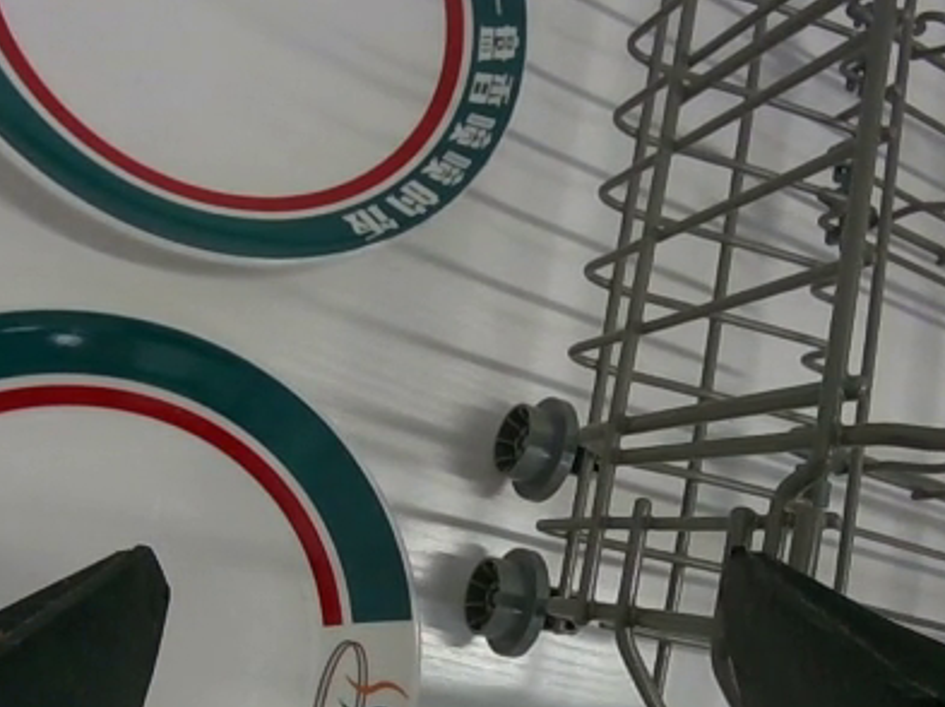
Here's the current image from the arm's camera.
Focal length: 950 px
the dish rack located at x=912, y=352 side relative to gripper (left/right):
Right
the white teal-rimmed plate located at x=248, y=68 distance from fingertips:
22.5 centimetres
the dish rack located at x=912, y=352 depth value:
43.1 centimetres
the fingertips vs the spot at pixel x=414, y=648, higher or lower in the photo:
Higher
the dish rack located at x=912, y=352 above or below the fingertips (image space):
Above
